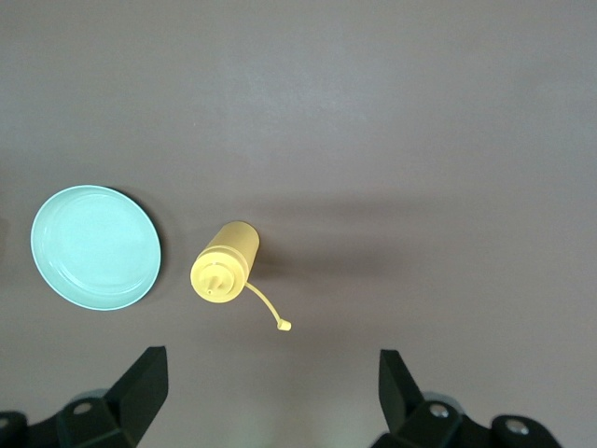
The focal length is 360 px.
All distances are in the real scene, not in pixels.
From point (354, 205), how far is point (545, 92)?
313 millimetres

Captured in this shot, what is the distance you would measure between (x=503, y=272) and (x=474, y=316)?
0.086 metres

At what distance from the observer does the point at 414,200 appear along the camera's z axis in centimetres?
54.7

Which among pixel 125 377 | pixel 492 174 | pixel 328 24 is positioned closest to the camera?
pixel 125 377

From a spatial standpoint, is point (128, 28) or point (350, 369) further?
point (350, 369)

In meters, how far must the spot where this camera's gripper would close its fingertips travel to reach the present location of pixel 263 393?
0.523

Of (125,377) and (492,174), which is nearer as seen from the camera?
(125,377)

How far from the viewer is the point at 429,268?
1.872ft

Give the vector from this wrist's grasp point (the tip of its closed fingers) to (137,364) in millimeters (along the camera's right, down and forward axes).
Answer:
(-49, -9, -32)

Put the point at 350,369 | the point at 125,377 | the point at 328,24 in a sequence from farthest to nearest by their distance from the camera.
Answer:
the point at 350,369 → the point at 328,24 → the point at 125,377

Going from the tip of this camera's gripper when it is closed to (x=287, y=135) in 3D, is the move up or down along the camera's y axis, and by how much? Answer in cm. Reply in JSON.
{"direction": "up", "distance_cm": 19.1}

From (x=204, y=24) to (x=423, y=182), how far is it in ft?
1.268

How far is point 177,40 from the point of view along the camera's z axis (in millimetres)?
504

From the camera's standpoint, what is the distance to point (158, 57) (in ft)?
1.671

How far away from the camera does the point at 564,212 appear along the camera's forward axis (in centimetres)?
54.7

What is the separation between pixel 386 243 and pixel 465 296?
160 millimetres

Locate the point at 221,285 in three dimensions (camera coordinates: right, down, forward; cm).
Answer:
(-8.8, 6.6, 40.2)

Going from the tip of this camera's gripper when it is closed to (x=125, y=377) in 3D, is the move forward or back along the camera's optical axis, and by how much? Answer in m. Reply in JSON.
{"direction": "back", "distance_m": 0.040}

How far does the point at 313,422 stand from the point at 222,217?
0.398 metres

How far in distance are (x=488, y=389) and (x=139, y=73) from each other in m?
0.757

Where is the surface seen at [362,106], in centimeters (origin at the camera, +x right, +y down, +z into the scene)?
(8.9, -17.1, 51.8)

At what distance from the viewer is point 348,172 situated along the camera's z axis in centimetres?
53.9

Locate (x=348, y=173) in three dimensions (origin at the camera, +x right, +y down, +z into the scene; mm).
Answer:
(71, -78, 539)

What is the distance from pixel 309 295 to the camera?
1.917 feet

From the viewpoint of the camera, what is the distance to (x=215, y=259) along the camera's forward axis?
1.313 feet

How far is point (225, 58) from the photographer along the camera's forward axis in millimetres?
508
